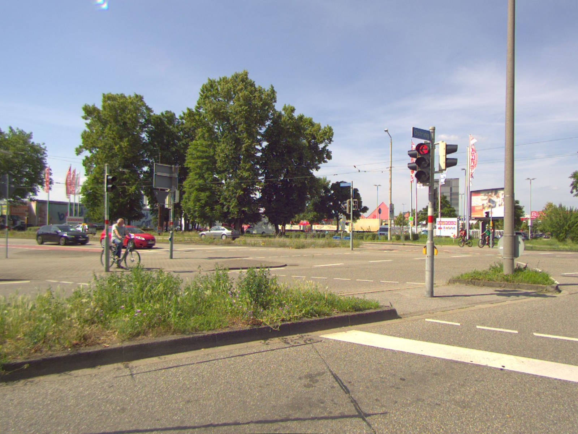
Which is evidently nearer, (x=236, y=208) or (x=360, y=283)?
(x=360, y=283)

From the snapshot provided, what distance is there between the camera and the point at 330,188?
189 ft

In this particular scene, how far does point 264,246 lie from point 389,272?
41.6 feet

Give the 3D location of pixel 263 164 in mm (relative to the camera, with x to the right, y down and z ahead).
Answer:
(-3832, -7598, 53401)

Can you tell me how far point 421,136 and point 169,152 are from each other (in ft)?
184

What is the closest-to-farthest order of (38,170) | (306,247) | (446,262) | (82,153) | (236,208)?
1. (446,262)
2. (306,247)
3. (236,208)
4. (82,153)
5. (38,170)

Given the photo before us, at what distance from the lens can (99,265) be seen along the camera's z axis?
12.7m

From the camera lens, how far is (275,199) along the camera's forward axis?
169ft

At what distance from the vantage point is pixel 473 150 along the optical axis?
40544mm

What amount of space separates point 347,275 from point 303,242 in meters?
14.7

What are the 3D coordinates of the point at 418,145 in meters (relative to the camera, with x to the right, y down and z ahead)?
(2.69, -1.41, 7.42)

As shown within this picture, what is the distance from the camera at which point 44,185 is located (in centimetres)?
6670

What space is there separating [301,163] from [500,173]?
147 feet

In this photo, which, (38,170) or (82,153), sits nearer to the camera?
(82,153)

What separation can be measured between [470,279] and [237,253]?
39.3 ft

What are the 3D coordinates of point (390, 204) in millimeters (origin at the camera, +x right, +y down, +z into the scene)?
(10608, -1223, 37294)

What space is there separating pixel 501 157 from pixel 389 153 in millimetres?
29374

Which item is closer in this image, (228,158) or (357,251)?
(357,251)

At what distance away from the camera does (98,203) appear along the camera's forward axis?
5914cm

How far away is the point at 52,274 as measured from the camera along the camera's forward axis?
1066cm

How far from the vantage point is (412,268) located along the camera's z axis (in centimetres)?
1242

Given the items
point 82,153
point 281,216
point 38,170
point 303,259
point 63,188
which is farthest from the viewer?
point 38,170

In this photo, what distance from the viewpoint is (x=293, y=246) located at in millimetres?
23049
